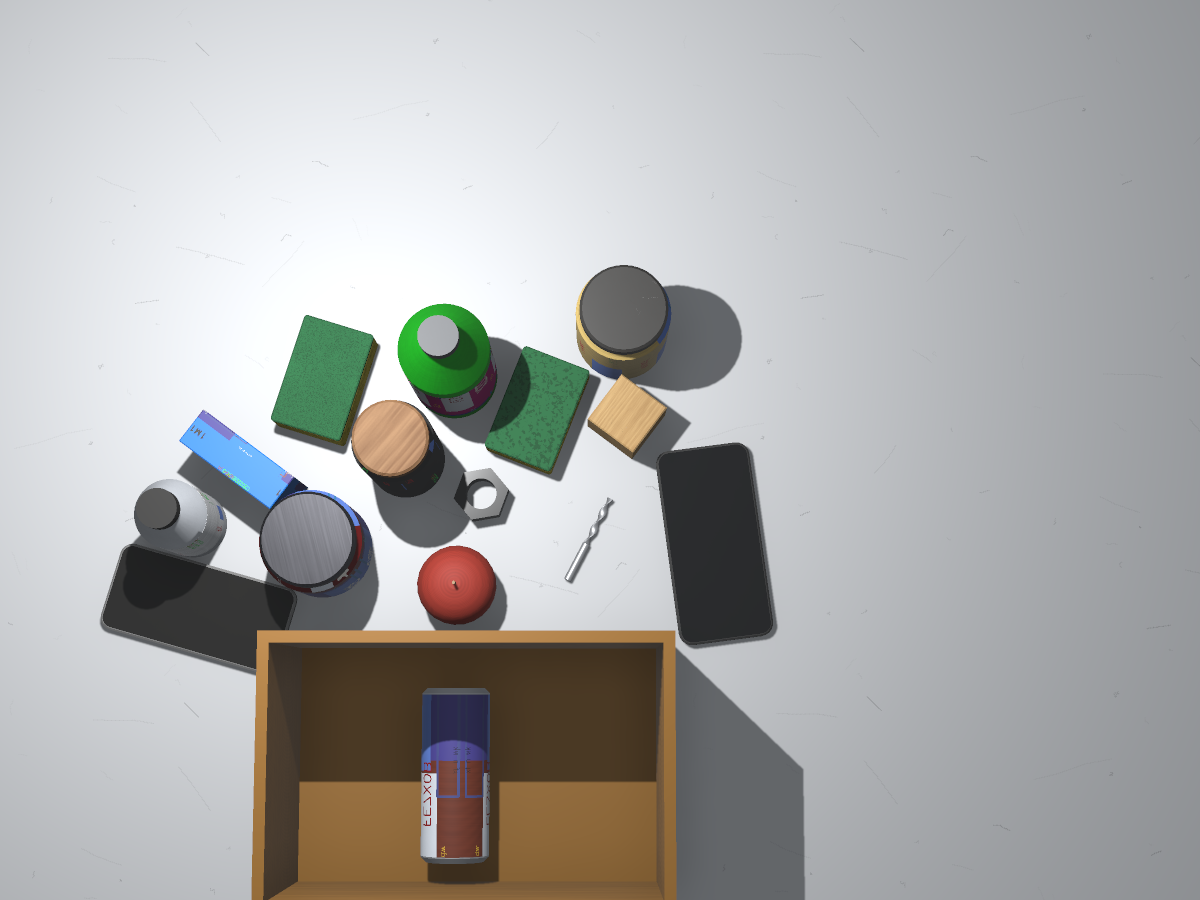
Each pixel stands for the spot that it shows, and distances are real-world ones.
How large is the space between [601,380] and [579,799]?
0.338 metres

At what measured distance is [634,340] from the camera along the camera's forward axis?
4.913ft

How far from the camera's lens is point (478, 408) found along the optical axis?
1.597 metres

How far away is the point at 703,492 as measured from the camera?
1.593 meters

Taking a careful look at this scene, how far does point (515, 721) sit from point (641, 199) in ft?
1.441

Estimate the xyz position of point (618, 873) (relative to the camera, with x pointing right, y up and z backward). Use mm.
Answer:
(15, -335, -1560)

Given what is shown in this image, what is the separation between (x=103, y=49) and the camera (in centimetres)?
164.5

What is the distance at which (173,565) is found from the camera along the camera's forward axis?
62.33 inches

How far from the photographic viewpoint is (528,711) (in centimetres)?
157.5

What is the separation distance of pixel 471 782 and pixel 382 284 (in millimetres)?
413

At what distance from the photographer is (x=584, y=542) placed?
1590 millimetres

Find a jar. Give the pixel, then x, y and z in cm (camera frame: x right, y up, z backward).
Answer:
(398, 448), at (-14.9, 0.1, -146.4)

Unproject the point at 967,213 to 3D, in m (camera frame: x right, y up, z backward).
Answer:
(0.304, 0.195, -1.631)

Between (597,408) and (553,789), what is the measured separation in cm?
30.5

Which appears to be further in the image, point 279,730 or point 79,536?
point 79,536

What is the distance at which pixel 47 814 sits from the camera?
5.138ft

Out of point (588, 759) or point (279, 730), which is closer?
point (279, 730)

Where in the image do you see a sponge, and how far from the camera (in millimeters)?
(537, 410), 1581 millimeters
